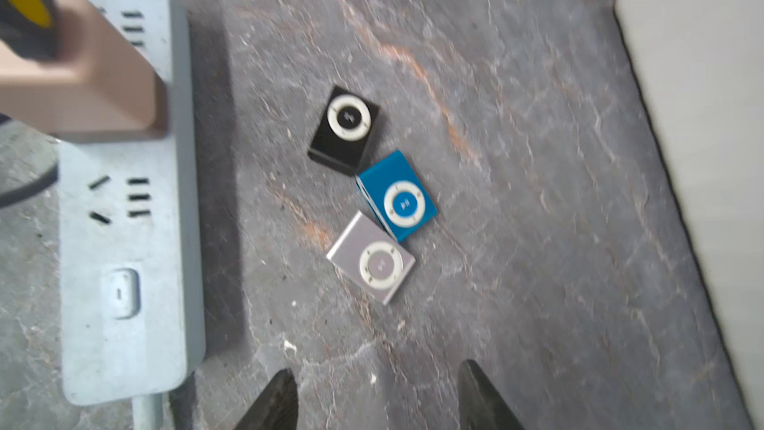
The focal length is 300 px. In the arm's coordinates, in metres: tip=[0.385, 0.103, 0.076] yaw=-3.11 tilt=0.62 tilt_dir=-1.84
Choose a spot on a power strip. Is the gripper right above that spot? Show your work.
Power strip: pixel (125, 240)
Spot straight below the gripper: (346, 340)
Gap right in the picture ≈ -0.094 m
Gap up in the picture ≈ 0.046 m
Picture right, in the arm's axes = (cos(yaw), sin(yaw)) = (cos(-3.11), sin(-3.11)) = (-1.000, -0.032)
Picture up, in the arm's axes = (-sin(yaw), cos(yaw)) = (0.032, -1.000)
Move = gap right · picture right + gap up · picture up = -0.094 · (-1.000, -0.032) + 0.046 · (0.032, -1.000) = (0.095, -0.043) m
Goal = tip + move = (0.385, 0.103) + (0.095, -0.043) = (0.480, 0.060) m
Length of the move = √(0.095² + (-0.043)²) = 0.104 m
Lined up (within 0.02 m)? 0.104 ≥ 0.02, so no
